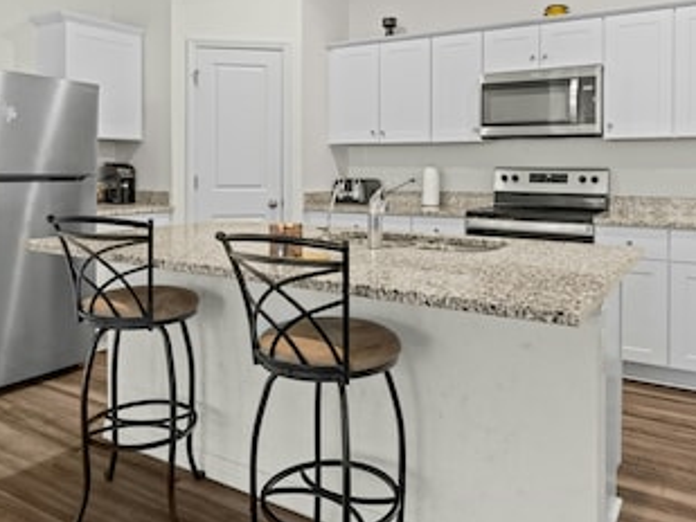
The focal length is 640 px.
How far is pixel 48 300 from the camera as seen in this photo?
3668 mm

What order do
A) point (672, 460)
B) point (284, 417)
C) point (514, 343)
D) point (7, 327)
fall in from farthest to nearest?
point (7, 327)
point (672, 460)
point (284, 417)
point (514, 343)

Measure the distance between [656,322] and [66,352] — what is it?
3.36m

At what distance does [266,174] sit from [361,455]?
115 inches

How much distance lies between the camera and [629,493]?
2462mm

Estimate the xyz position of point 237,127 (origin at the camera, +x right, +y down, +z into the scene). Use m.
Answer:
(-0.81, -1.00, 4.58)

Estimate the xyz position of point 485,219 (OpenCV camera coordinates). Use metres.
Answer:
(0.88, -0.29, 4.07)

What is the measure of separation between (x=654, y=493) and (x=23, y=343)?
314 centimetres

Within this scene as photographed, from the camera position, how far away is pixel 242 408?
241 cm

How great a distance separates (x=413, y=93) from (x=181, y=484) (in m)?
3.07

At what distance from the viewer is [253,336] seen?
5.92 feet

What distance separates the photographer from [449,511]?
1.98 m

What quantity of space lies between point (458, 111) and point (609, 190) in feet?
3.69

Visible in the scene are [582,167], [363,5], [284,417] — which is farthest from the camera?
[363,5]

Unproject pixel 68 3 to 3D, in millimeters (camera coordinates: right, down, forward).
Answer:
(-2022, -1872, 4386)

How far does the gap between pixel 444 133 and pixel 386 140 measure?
0.46 m

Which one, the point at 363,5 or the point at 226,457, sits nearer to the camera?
the point at 226,457

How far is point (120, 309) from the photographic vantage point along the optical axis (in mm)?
2132

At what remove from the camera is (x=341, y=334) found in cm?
182

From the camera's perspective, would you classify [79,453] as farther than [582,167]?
No

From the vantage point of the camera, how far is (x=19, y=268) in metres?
3.51

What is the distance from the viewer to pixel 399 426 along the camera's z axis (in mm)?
1850

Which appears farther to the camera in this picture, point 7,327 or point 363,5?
point 363,5
